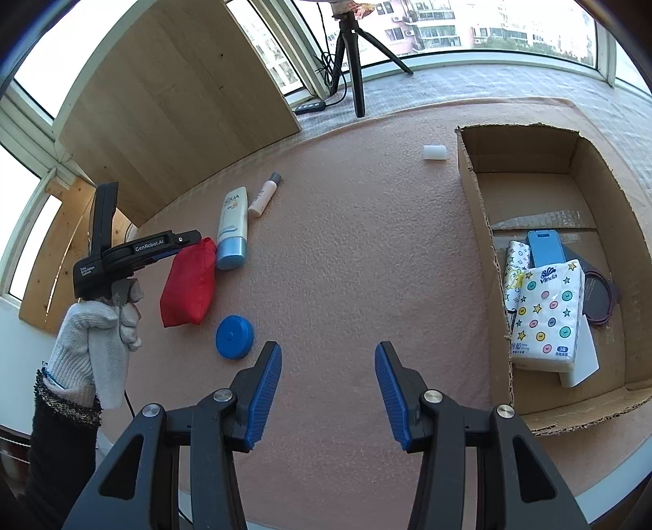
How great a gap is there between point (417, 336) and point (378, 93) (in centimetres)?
44.2

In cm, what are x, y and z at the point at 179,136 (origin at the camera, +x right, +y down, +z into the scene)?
(-30.1, -29.7, 37.9)

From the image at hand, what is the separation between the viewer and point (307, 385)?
22.1cm

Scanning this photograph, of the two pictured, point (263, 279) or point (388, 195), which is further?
point (263, 279)

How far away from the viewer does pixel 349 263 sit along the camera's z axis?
253 millimetres

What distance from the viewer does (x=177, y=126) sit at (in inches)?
14.18

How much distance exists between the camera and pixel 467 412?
0.221 ft

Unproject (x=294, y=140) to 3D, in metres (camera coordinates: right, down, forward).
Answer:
(-0.059, -0.255, 0.395)

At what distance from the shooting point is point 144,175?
1.450ft

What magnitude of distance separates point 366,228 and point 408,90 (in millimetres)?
327

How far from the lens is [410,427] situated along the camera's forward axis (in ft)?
0.21

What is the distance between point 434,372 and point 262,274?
0.21 metres

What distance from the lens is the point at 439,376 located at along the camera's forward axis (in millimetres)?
180

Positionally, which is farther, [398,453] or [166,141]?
[166,141]

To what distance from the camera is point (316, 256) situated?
27.2 cm

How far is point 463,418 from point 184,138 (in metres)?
0.57

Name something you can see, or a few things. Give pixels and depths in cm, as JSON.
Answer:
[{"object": "bench", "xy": [367, 253], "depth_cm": 24.9}, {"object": "red pouch", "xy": [188, 281], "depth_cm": 27.8}]

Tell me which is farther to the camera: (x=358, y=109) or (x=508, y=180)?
(x=358, y=109)
